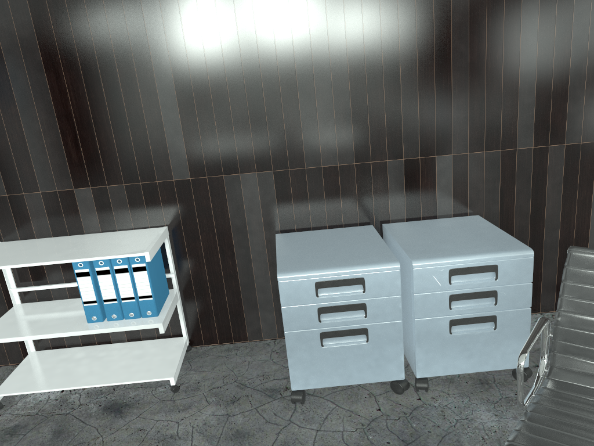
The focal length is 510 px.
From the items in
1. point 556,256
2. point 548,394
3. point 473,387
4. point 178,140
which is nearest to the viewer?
point 548,394

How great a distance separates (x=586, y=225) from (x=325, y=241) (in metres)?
1.35

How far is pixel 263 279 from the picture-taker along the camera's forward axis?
256 cm

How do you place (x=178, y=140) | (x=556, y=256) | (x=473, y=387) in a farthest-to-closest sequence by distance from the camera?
(x=556, y=256)
(x=178, y=140)
(x=473, y=387)

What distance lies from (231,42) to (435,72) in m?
0.91

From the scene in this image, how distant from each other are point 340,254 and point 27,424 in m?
1.50

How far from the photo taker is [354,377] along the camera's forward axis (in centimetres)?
211

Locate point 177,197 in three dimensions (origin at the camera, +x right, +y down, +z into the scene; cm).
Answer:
(-56, -12, 241)

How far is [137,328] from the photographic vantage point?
2172mm

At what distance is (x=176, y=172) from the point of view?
2.37 meters

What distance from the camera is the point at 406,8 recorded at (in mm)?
2235

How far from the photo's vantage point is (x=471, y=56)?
7.53 ft

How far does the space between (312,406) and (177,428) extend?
0.55 m

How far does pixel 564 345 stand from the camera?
1.53 meters

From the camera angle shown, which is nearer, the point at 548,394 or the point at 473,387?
the point at 548,394

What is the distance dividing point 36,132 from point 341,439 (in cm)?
183

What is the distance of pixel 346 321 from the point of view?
202 centimetres

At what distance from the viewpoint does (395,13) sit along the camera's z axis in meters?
2.24

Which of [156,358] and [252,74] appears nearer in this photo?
[252,74]

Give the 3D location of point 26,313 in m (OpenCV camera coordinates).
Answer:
(-1.26, 0.42, 2.40)

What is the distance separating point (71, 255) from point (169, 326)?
0.70 meters

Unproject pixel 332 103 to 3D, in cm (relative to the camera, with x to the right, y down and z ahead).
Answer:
(16, -54, 232)

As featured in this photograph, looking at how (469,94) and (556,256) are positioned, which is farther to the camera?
(556,256)
